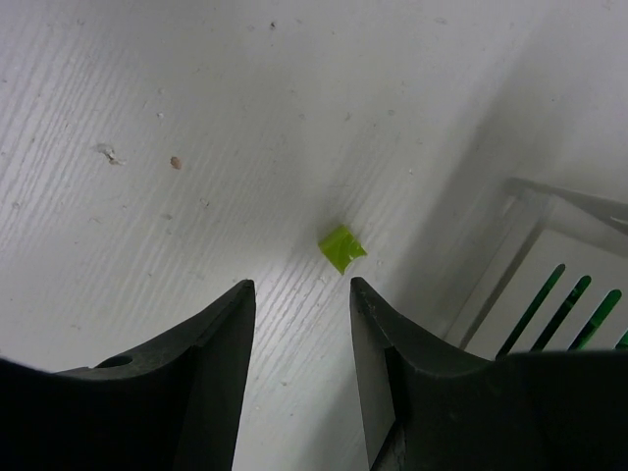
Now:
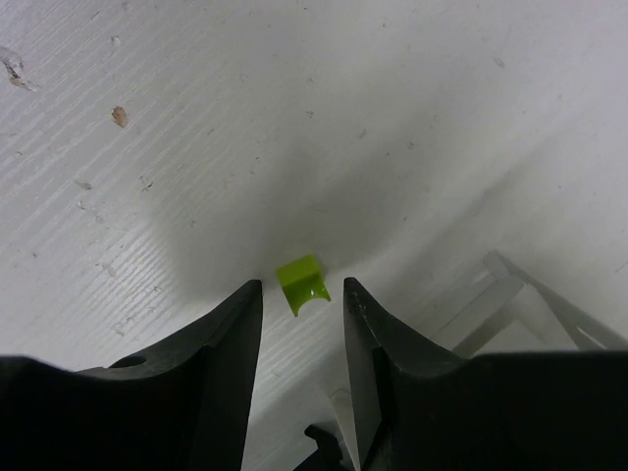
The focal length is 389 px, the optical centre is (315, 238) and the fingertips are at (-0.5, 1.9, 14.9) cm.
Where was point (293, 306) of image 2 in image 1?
[339, 268]
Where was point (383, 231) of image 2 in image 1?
[395, 187]
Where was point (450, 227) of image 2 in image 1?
[458, 167]
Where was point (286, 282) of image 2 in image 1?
[325, 249]
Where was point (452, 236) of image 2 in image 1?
[463, 175]
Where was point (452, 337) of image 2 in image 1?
[498, 269]
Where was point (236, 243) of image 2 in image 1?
[280, 229]
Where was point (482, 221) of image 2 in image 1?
[486, 154]
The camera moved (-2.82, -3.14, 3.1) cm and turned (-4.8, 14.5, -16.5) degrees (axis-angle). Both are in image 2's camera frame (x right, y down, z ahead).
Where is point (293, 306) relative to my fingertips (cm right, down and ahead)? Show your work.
Match in image 1: (339, 268)
Lens distortion: small
Corrected for the turn = (339, 268) rotated by (4.8, -14.5, 16.5) degrees = (236, 227)
Parallax in y = 227 - 306 = -79 px
Pixels from centre = 227 - 238 = -11 px
Depth = (focal length · move down - pixels from centre · move ahead) / parallax = (389 · (-3.14) - (-11) · 3.1) / (-79) = (-1221.46 - (-34.1)) / (-79) = -1187.36 / (-79) = 15.0 cm
Right of the camera = (x - centre x) · depth / focal length = (293 - 315) · 15.0 / 389 = -0.8 cm
Down from the camera = (y - centre y) · depth / focal length = (306 - 238) · 15.0 / 389 = 2.6 cm
Offset = (right, down, depth) - fingertips = (-0.8, 2.6, 15.0) - (-0.5, 1.9, 14.9) = (-0.3, 0.7, 0.1) cm
Would the fingertips close on that exact spot? yes
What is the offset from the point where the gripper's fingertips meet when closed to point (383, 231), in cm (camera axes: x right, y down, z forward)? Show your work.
Match in image 1: (395, 187)
Lens distortion: small
Corrected for the turn = (395, 187) rotated by (4.8, -14.5, 16.5) degrees = (313, 166)
Parallax in x = 313 - 383 = -70 px
Pixels from centre = 313 - 315 = -2 px
Depth = (focal length · move right - pixels from centre · move ahead) / parallax = (389 · (-2.82) - (-2) · 3.1) / (-70) = (-1096.98 - (-6.2)) / (-70) = -1090.78 / (-70) = 15.6 cm
Right of the camera = (x - centre x) · depth / focal length = (383 - 315) · 15.6 / 389 = 2.7 cm
Down from the camera = (y - centre y) · depth / focal length = (231 - 238) · 15.6 / 389 = -0.3 cm
Offset = (right, down, depth) - fingertips = (2.7, -0.3, 15.6) - (-0.5, 1.9, 14.9) = (3.2, -2.2, 0.7) cm
Would the fingertips close on that exact spot? no
